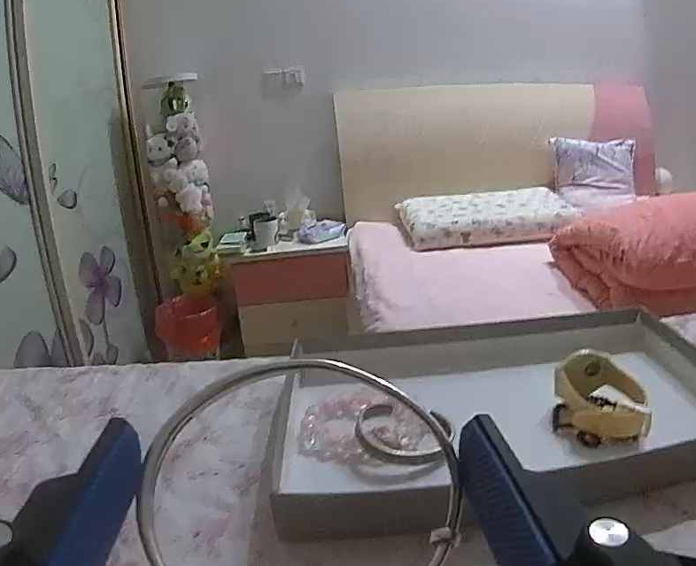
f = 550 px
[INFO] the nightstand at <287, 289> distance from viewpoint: 6.7 ft
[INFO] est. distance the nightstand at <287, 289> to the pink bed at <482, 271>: 2.5 ft
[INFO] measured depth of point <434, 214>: 6.5 ft
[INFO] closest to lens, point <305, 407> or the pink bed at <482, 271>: Point <305, 407>
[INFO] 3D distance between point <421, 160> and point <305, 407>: 6.3 ft
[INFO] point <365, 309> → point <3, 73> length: 4.1 ft
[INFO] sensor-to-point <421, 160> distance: 7.2 ft
